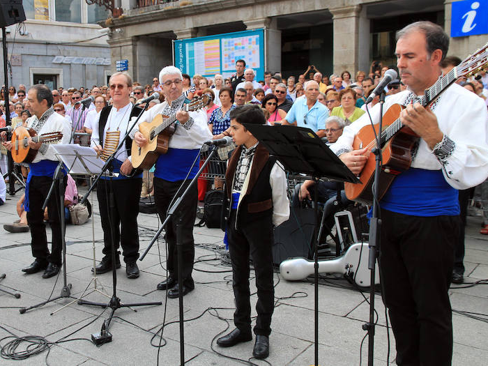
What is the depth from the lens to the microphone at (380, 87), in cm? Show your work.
Edge pixels: (365, 102), (397, 72)
Real span across the view ≈ 24.2 cm
Span in pixels = √((397 − 365)² + (102 − 72)²) = 44 px
Focal length ≈ 490 px
Depth = focal length × real span ÷ span in pixels = 490 × 24.2 ÷ 44 = 269.5 cm
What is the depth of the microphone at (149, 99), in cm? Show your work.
Edge pixels: (135, 103), (160, 95)
Real span across the view ≈ 25.4 cm
Span in pixels = √((160 − 135)² + (103 − 95)²) = 26 px
Depth = focal length × real span ÷ span in pixels = 490 × 25.4 ÷ 26 = 478.7 cm
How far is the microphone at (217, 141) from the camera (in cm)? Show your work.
Edge pixels: (203, 144), (232, 140)
Real span across the view ≈ 20.4 cm
Span in pixels = √((232 − 203)² + (144 − 140)²) = 29 px
Depth = focal length × real span ÷ span in pixels = 490 × 20.4 ÷ 29 = 344.7 cm
